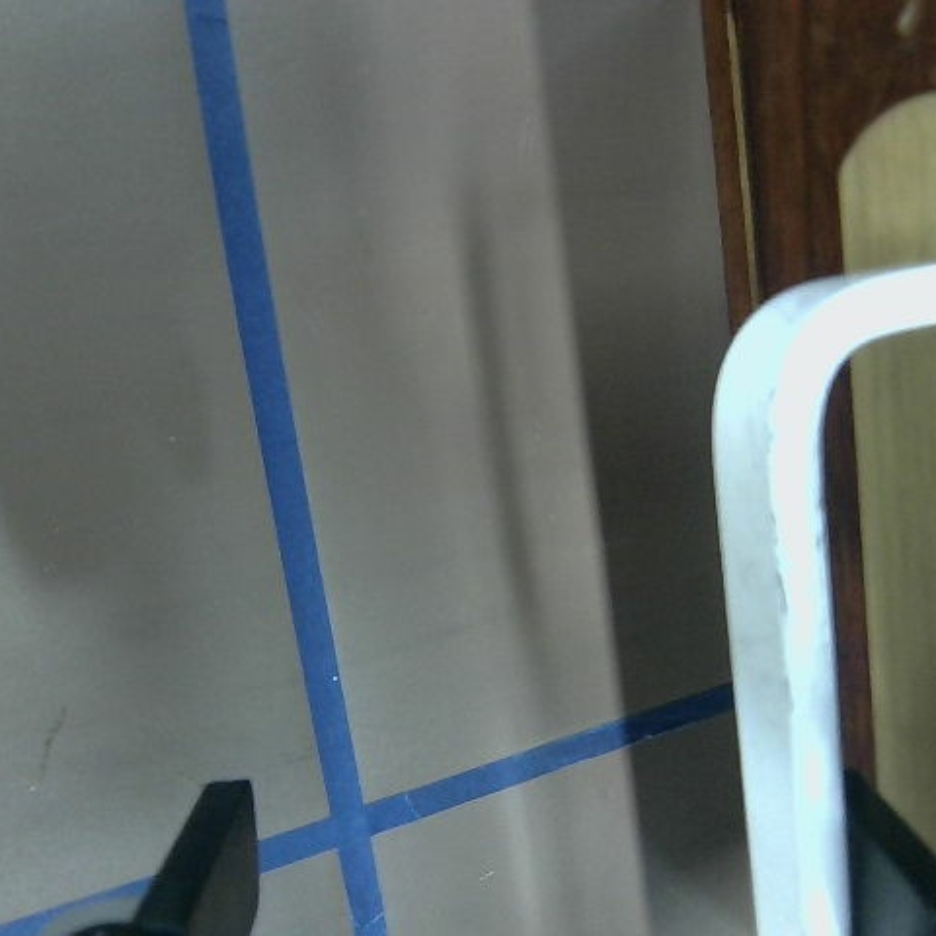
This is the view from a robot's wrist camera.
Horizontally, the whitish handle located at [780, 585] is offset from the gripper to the right.
